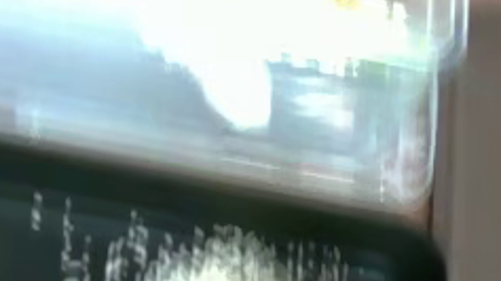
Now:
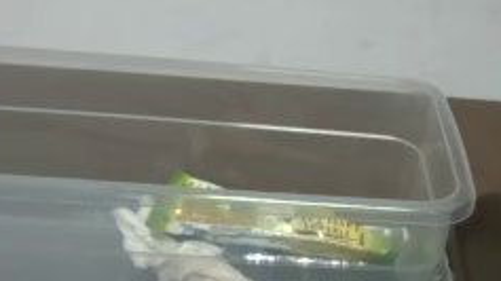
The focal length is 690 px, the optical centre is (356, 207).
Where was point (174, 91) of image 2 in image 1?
out of view
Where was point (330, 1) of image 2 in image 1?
out of view
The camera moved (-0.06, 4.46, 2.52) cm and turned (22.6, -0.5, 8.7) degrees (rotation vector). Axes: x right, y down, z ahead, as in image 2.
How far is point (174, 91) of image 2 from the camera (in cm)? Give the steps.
In image 1: out of view, so can't triangulate
Depth ≈ 37.9 cm
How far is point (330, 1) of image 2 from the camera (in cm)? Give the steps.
In image 1: out of view, so can't triangulate
Depth ≈ 56.3 cm
